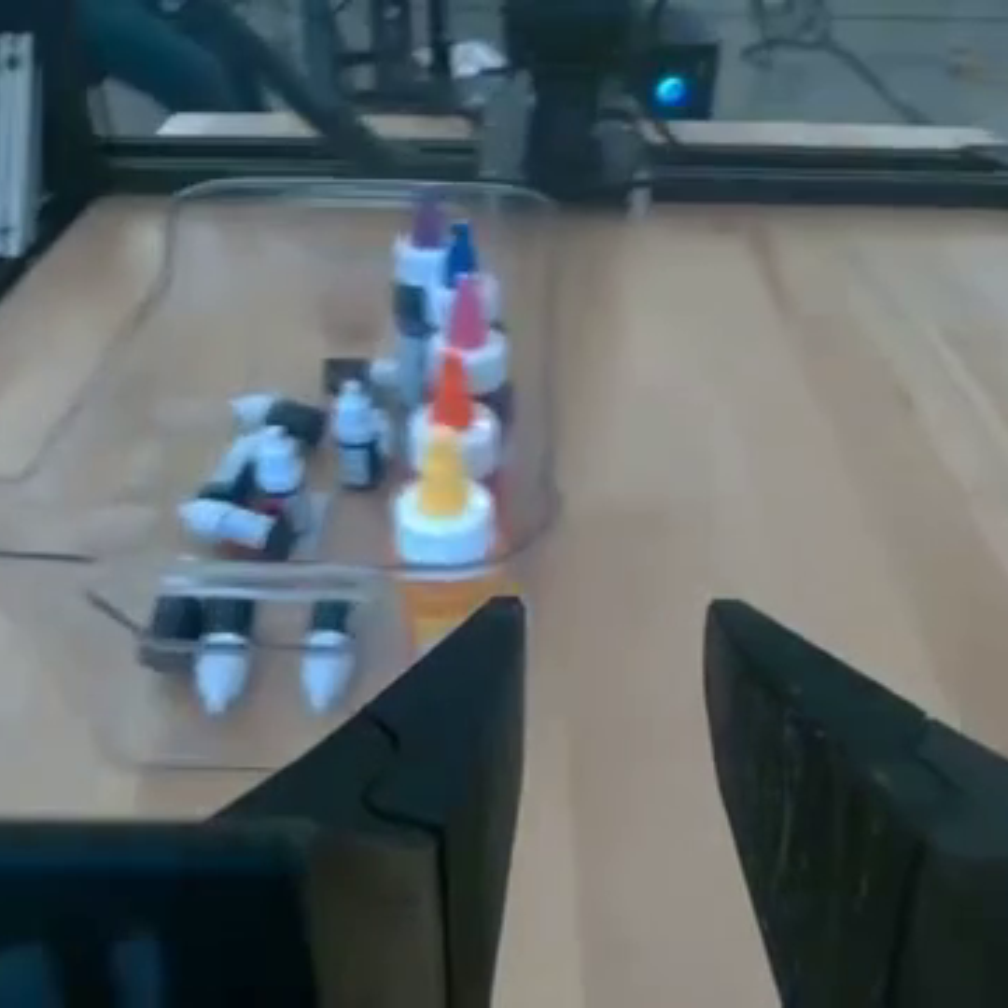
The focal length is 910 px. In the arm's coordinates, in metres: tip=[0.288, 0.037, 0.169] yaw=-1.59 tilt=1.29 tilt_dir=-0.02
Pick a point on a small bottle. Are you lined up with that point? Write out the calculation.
Small bottle: at (357, 432)
Spot straight below the gripper: below the picture
Error right in the picture: about -0.090 m
Error up in the picture: about 0.262 m
Picture right, in the arm's axes = (cos(yaw), sin(yaw)) = (cos(-1.59), sin(-1.59)) = (-0.019, -1.000)
Picture up, in the arm's axes = (-sin(yaw), cos(yaw)) = (1.000, -0.019)
Move = error right * picture right + error up * picture up = -0.090 * (-0.019, -1.000) + 0.262 * (1.000, -0.019) = (0.264, 0.085) m
Goal = tip + move = (0.288, 0.037) + (0.264, 0.085) = (0.552, 0.122) m
Length of the move = sqrt(0.264^2 + 0.085^2) = 0.277 m
Lined up (within 0.02 m)? 0.277 >= 0.02, so no
